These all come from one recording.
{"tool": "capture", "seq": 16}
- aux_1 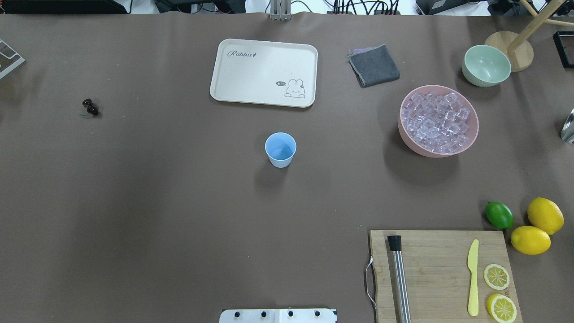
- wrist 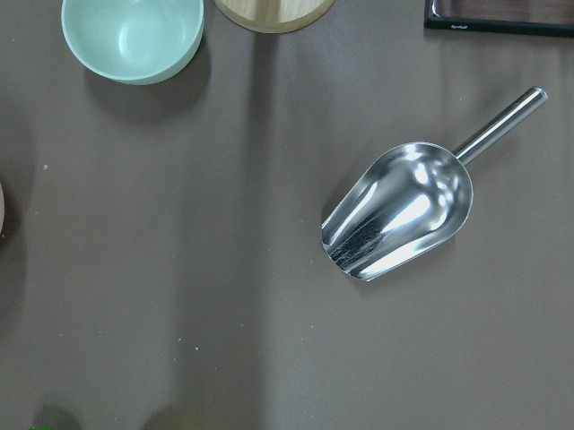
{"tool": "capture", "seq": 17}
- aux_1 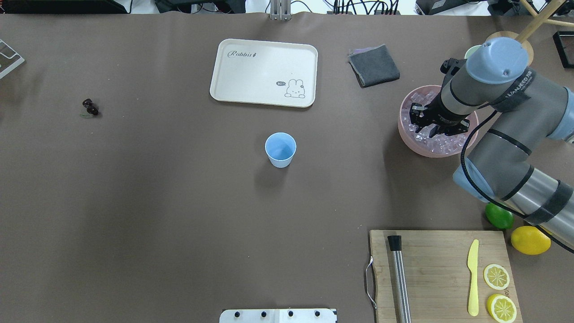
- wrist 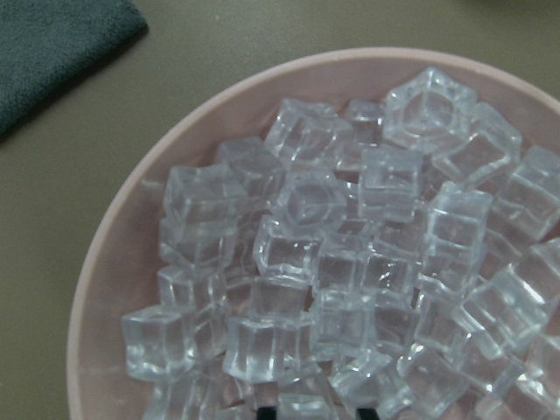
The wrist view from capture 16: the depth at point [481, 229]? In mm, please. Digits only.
409

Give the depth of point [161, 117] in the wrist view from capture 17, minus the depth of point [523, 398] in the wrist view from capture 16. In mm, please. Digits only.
-163

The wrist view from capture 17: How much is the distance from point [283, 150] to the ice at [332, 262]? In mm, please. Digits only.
52

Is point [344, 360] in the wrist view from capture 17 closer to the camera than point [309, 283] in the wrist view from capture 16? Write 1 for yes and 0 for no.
1

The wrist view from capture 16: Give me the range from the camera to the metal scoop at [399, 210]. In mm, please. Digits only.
392

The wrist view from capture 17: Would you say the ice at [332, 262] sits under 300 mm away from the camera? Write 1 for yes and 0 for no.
1

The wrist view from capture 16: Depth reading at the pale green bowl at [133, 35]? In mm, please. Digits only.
432

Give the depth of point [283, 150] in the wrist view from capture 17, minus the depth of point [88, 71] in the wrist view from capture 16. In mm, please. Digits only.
-285

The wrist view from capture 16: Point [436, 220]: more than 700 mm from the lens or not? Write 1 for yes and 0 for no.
0

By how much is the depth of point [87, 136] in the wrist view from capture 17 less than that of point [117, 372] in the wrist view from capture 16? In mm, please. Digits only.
184

